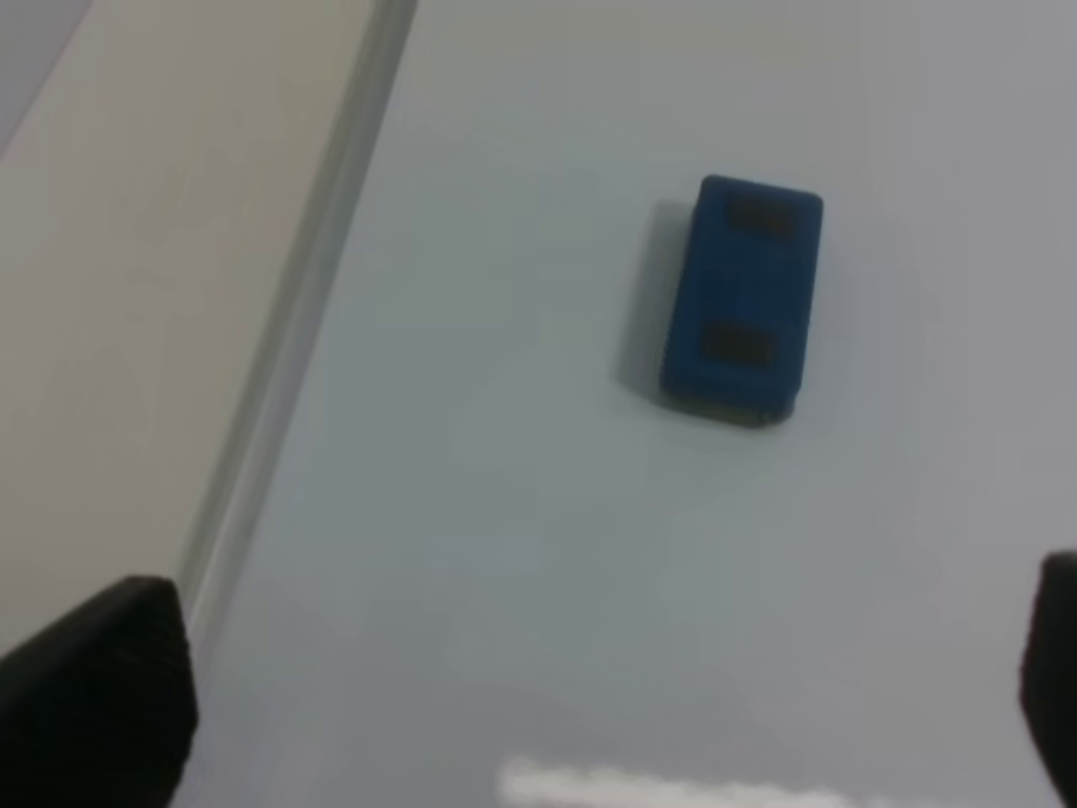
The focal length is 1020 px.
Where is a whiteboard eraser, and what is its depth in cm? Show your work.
Pixel: (744, 298)
Endpoints: (676, 290), (810, 315)
Apparent span = √((810 - 676)² + (315 - 290)²) = 136 px
True span ≈ 5.3 cm
Distance from the camera = focal length · true span / apparent span = 1020 · 5.3 / 136 = 39.8 cm
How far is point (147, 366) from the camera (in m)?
0.42
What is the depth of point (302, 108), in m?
0.49
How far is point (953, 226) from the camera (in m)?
0.44
